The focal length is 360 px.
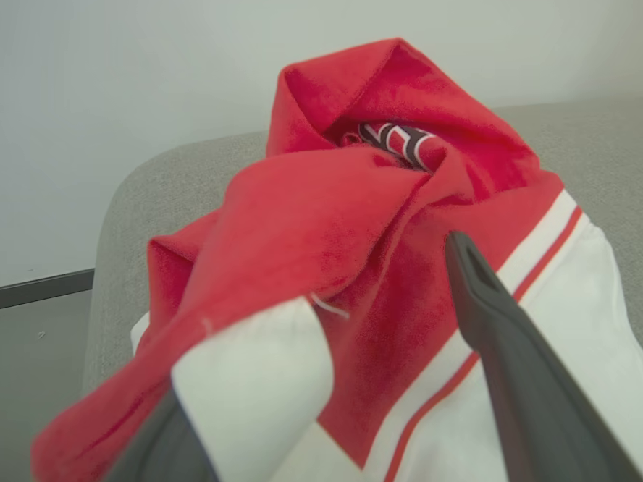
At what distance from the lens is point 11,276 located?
2.025 ft

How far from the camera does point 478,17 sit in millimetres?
438

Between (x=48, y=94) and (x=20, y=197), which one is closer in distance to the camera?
(x=48, y=94)

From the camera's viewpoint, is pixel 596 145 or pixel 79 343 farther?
pixel 79 343

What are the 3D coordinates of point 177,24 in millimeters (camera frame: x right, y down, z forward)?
(-154, -232, 387)

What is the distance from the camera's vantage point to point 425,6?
16.43 inches

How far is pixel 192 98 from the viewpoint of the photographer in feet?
1.495

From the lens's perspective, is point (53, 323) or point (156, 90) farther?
point (53, 323)

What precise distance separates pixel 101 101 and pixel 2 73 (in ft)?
0.304

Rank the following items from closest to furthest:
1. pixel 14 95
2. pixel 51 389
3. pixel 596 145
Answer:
pixel 596 145, pixel 14 95, pixel 51 389

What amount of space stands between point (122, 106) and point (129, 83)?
32 mm

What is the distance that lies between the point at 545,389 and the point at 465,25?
516mm

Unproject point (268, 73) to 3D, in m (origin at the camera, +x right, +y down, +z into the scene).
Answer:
(-0.066, -0.211, 0.450)

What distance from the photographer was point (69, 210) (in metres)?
0.548

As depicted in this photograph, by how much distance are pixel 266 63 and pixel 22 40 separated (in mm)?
246

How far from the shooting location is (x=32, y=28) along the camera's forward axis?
36.2 cm

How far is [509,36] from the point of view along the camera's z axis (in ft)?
1.527

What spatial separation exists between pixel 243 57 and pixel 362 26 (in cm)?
14.8

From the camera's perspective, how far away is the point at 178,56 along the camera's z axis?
41.2 cm

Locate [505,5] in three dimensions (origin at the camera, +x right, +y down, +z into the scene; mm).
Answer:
(239, -307, 430)

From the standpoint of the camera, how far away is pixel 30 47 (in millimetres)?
374

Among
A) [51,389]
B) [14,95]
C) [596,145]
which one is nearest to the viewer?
[596,145]

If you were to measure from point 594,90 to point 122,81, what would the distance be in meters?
0.733
